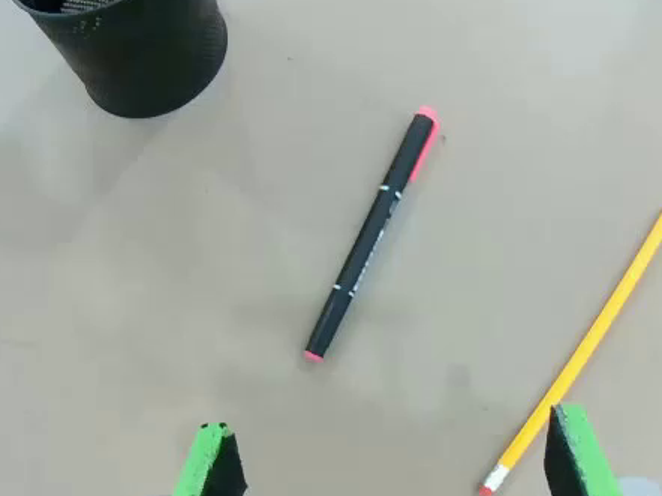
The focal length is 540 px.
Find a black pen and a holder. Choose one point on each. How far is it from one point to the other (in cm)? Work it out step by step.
Black pen: at (370, 237), depth ≈ 24.4 cm
Holder: at (120, 15), depth ≈ 15.9 cm
Offset across the image ≈ 11.5 cm
Depth offset = 24.4 - 15.9 = 8.5 cm
Distance = √(offset across the image² + depth offset²) = √(11.5² + 8.5²) = 14.3 cm
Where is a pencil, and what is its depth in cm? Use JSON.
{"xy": [598, 336], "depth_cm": 26.0}
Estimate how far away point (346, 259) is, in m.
0.25
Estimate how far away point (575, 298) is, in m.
0.26
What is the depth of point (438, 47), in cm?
26.6
